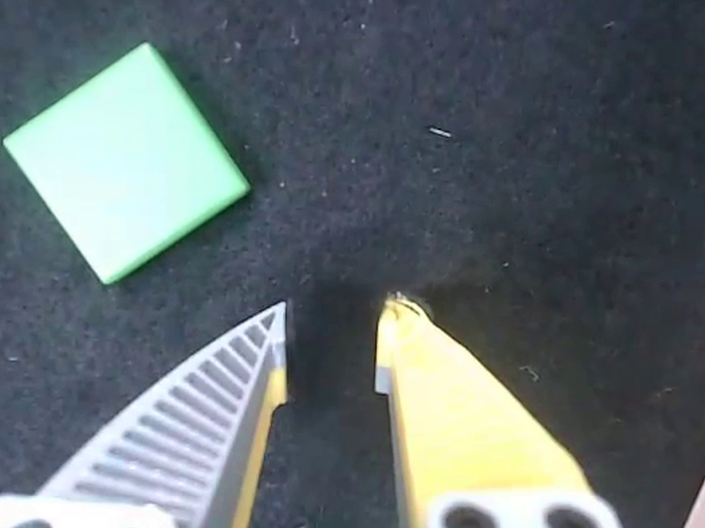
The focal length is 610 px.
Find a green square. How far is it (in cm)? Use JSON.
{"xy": [125, 162], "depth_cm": 11.8}
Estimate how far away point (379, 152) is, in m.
0.13
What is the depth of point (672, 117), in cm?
13.4
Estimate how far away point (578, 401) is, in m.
0.14
